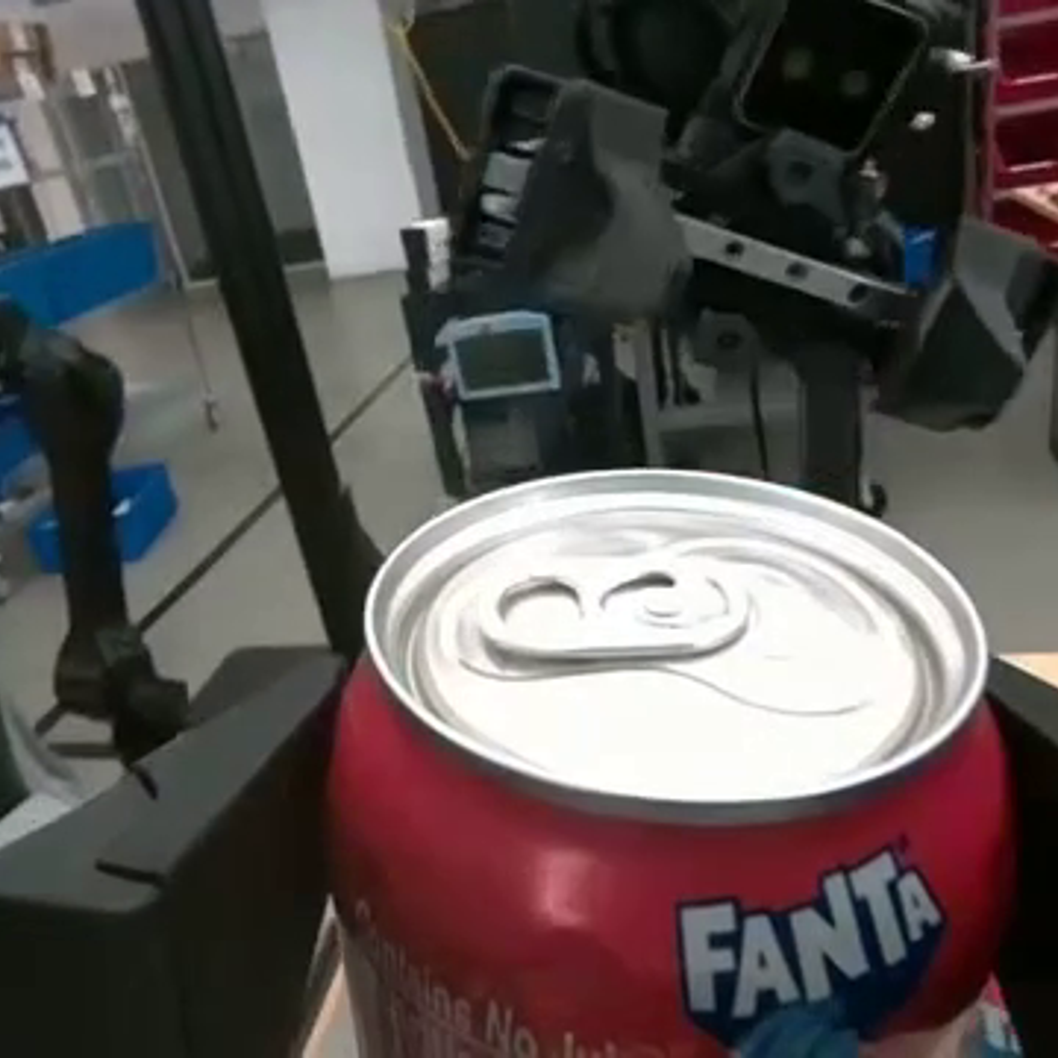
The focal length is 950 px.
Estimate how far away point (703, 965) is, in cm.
6.3
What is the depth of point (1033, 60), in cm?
383.5
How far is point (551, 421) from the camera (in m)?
3.057
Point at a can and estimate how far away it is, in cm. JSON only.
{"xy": [671, 839], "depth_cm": 6.3}
